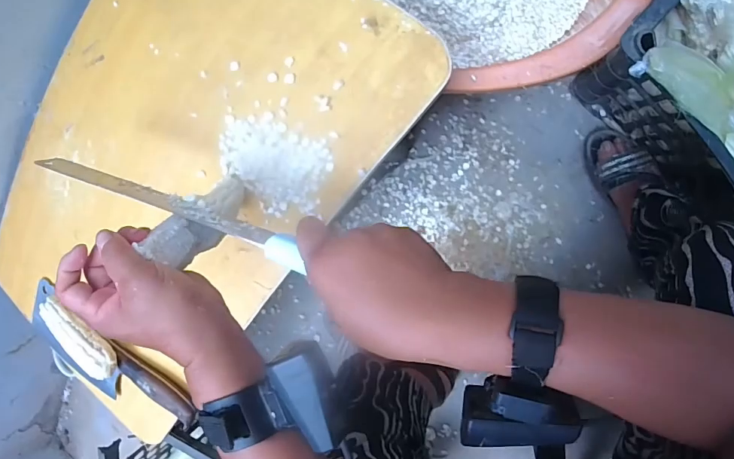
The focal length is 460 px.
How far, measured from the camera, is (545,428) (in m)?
0.224

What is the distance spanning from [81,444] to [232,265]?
981 mm

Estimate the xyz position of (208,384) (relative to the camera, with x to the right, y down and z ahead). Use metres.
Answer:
(-0.099, 0.094, 0.264)

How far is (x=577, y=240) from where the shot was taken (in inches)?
25.23

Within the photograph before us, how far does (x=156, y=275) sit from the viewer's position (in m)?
0.253

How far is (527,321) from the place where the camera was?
0.222 meters

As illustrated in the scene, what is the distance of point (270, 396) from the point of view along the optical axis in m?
0.273

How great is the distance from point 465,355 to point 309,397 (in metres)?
0.099

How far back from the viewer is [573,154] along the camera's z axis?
2.040ft

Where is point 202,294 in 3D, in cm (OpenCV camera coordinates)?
(-10.1, 3.8, 27.1)

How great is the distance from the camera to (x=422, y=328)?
243mm

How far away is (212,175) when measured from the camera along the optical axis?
429mm

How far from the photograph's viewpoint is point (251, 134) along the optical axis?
412 mm

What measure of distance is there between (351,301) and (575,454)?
26.35 inches

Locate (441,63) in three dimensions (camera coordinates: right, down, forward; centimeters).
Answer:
(6.2, -14.1, 36.7)
